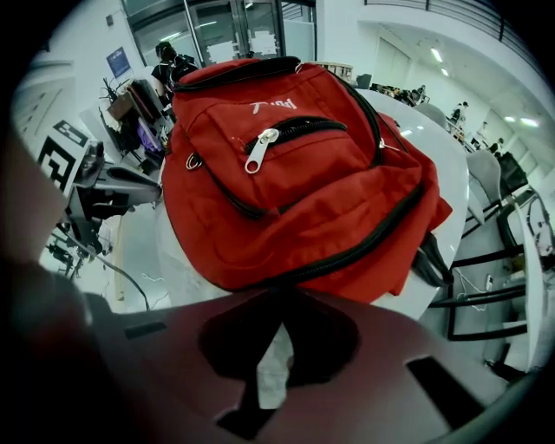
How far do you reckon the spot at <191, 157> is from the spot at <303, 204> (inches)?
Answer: 7.3 in
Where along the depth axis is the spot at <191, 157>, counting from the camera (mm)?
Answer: 161 mm
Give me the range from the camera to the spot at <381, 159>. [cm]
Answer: 13.6 cm
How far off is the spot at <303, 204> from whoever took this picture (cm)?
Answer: 9.4 cm
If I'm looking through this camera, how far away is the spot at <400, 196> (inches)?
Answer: 4.3 in
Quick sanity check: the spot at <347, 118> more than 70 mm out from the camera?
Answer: yes
